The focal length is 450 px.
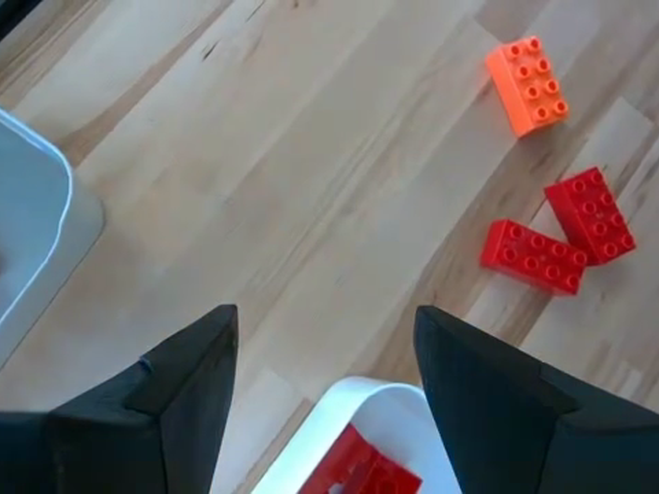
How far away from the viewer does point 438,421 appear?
3.79 inches

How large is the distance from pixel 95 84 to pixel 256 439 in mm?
259

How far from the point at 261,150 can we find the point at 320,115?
49 millimetres

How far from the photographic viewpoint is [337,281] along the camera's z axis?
305 millimetres

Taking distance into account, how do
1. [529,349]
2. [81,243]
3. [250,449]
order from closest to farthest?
[81,243] → [250,449] → [529,349]

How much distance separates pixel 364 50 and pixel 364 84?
0.027 meters

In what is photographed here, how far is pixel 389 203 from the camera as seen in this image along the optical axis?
1.045 ft

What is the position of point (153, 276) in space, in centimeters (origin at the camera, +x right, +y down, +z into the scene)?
(-11.5, 1.9, 28.1)

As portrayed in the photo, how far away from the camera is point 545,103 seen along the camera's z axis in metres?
0.328

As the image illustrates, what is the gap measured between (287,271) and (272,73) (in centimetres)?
14.0

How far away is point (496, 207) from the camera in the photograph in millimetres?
334

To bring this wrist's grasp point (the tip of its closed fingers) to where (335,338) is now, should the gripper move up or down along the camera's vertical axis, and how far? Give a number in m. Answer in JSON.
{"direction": "down", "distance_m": 0.041}

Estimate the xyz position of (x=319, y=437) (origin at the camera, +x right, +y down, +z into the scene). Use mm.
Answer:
(-6, 97, 226)

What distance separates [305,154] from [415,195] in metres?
0.083

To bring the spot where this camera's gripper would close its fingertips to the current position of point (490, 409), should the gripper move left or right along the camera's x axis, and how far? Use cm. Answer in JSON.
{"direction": "right", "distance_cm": 2.6}

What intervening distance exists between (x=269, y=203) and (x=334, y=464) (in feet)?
0.559

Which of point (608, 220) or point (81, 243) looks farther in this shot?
point (608, 220)

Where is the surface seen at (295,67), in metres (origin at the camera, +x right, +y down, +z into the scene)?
(-0.025, -0.128, 0.317)

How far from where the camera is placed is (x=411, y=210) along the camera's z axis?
1.054ft

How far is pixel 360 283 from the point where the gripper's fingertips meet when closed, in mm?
199

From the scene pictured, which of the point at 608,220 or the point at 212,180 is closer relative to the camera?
the point at 212,180

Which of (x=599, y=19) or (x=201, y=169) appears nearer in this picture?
(x=201, y=169)

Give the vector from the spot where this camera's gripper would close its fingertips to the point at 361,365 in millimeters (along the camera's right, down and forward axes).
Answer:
(20, 60, 192)

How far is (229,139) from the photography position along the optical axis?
0.990 feet

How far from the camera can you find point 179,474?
6.3cm

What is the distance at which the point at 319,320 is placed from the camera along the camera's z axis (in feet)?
0.982

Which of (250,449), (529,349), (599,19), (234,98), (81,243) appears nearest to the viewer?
(81,243)
